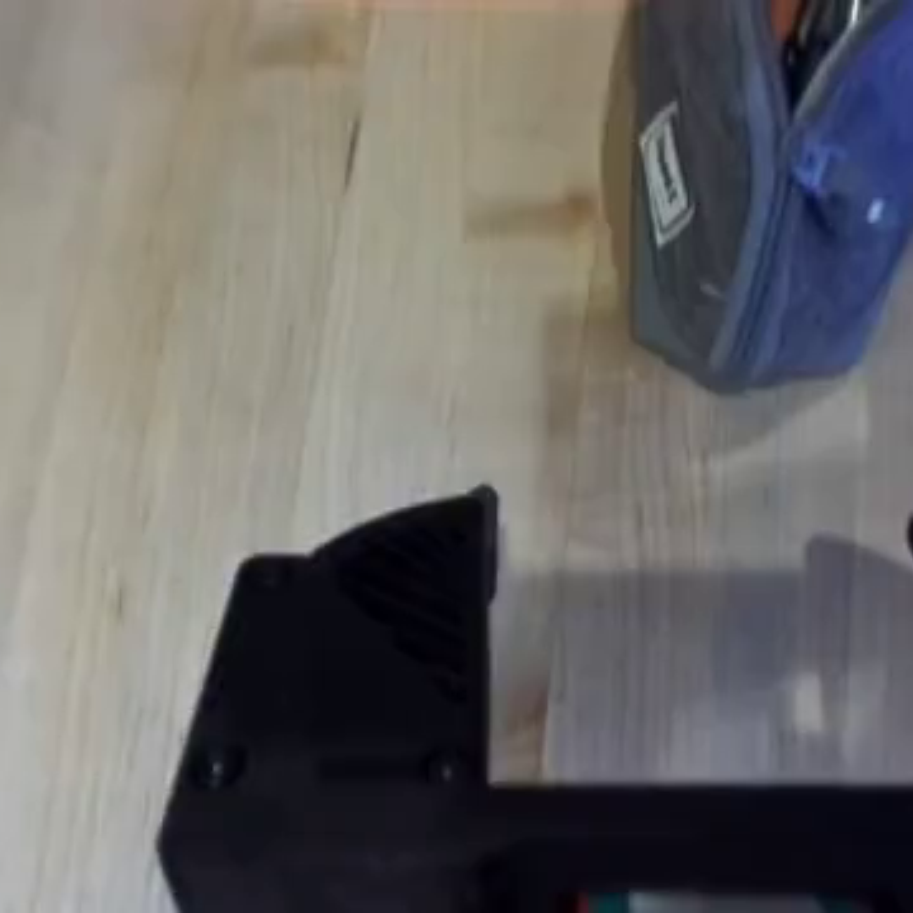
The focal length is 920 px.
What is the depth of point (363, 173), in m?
0.334
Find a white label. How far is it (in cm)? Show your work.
Position in the image: (663, 163)
Edges: (656, 115), (676, 238)
Span in pixels = √((676 - 656)² + (238 - 115)²) = 125 px
Real span ≈ 3.9 cm
Depth = focal length × real span / span in pixels = 920 × 3.9 / 125 = 28.7 cm
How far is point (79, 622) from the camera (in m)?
0.306
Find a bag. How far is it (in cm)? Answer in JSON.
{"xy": [779, 181], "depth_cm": 23.7}
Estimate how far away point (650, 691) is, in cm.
28.7
